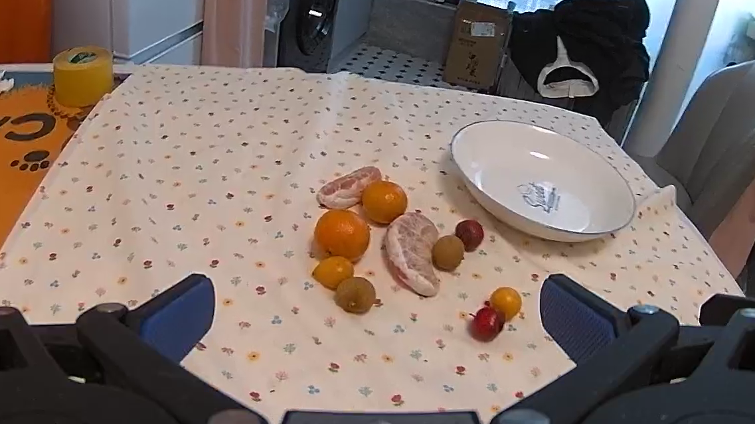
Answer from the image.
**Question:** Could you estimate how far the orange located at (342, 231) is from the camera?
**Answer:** approximately 36.7 cm

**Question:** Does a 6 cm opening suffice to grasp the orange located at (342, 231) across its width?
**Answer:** yes

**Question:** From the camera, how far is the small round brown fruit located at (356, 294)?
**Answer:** approximately 33.5 cm

